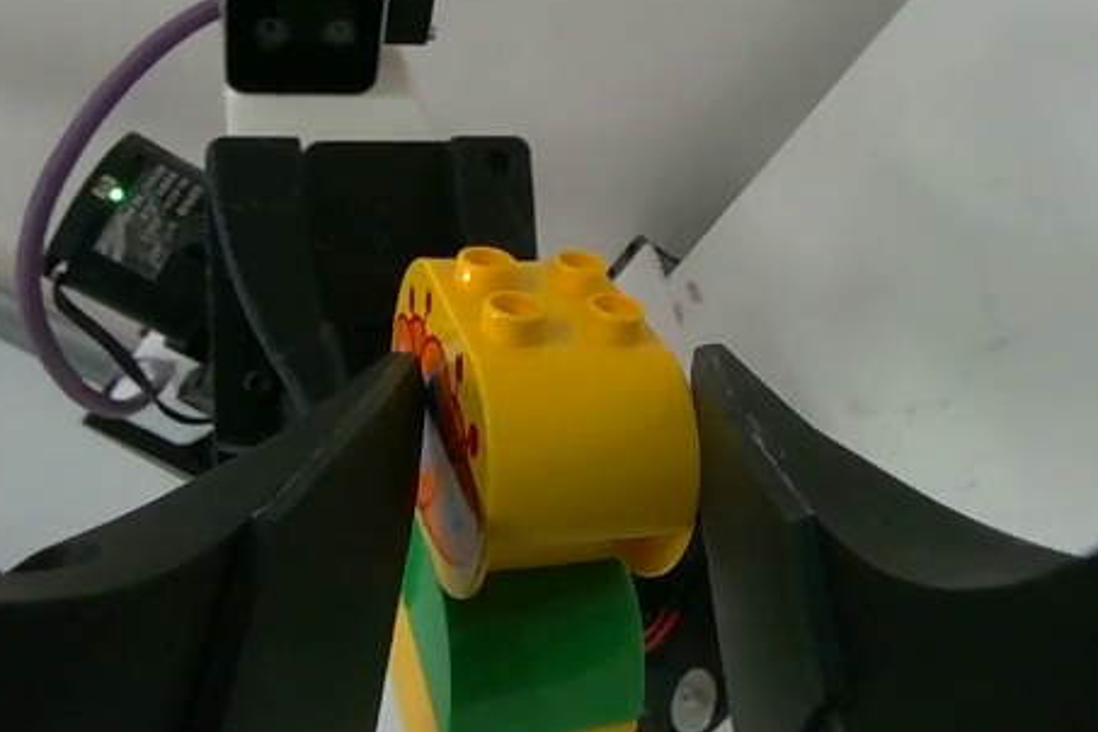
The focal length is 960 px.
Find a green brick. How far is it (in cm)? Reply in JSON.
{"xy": [534, 658], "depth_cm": 14.2}
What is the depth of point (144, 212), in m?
0.303
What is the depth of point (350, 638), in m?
0.101
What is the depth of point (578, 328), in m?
0.142
